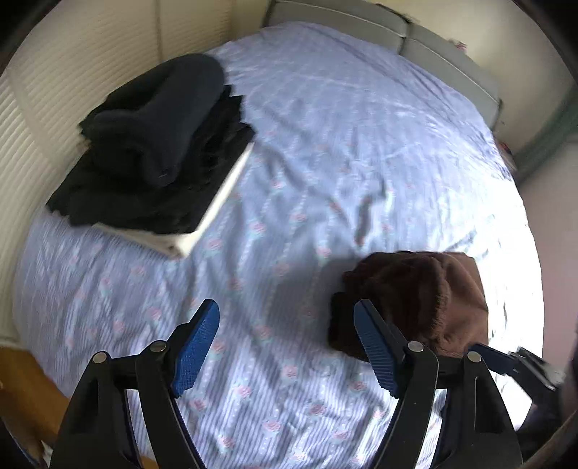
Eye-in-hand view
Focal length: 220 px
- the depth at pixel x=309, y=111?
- around 17.7 in
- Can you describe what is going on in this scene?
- A bed covered with a light blue floral sheet is seen from above, with a stack of folded dark and cream fabric items on the left and a crumpled brown cloth item on the right. Black gripper parts with blue pads reach in from the bottom of the view.
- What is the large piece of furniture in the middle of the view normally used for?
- It is normally used for sleeping or resting on.
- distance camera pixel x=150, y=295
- around 10.3 in
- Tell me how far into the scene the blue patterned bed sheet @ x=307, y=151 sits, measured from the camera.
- around 15.4 in
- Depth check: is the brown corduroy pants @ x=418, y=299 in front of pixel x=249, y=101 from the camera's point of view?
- yep
